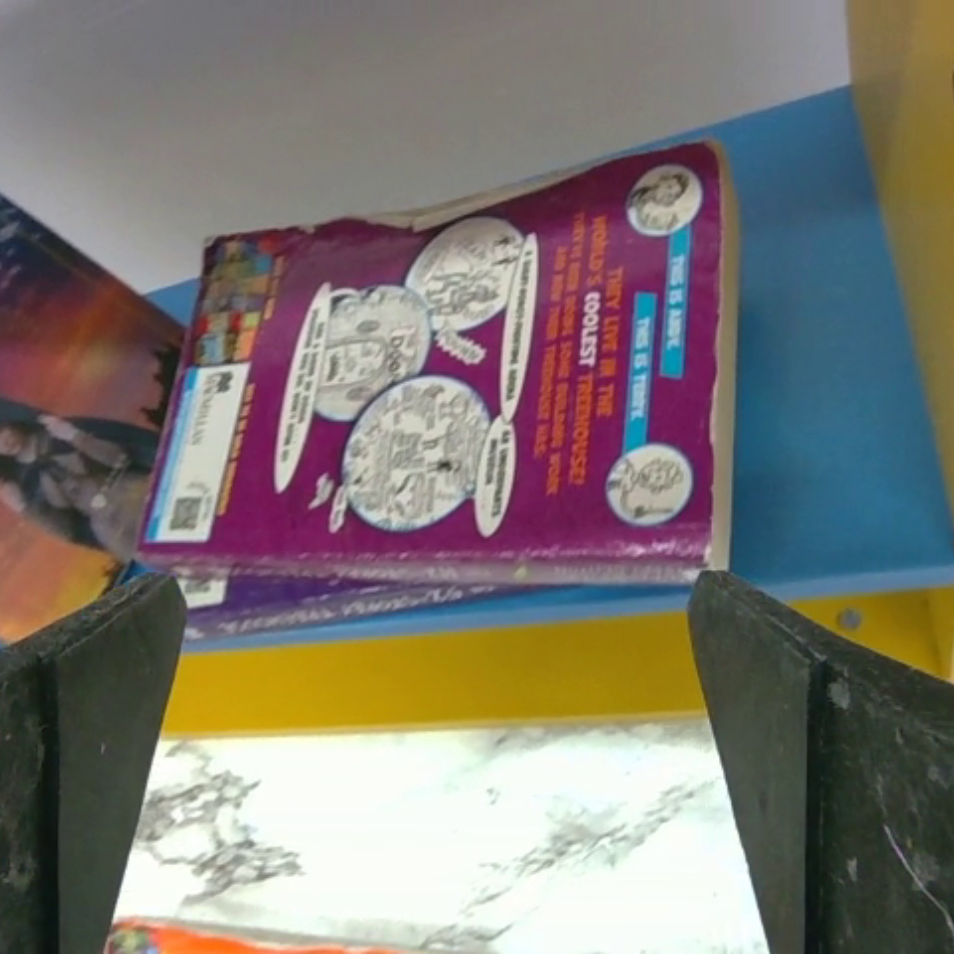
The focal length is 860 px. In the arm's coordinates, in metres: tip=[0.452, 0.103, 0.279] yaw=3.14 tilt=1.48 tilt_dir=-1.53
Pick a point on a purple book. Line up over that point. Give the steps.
Purple book: at (454, 422)
Going straight down, the gripper lands at: (716, 857)
Offset right in the picture ≈ -0.026 m
Offset up in the picture ≈ 0.093 m
Picture right, in the arm's axes = (cos(yaw), sin(yaw)) = (cos(3.14), sin(3.14)) = (-1.000, 0.002)
Picture up, in the arm's axes = (-sin(yaw), cos(yaw)) = (-0.002, -1.000)
Move = offset right * picture right + offset up * picture up = -0.026 * (-1.000, 0.002) + 0.093 * (-0.002, -1.000) = (0.026, -0.093) m
Goal = tip + move = (0.452, 0.103) + (0.026, -0.093) = (0.478, 0.010) m
Length of the move = sqrt(0.026^2 + (-0.093)^2) = 0.097 m
Already lined up (within 0.02 m)? 0.097 >= 0.02, so no
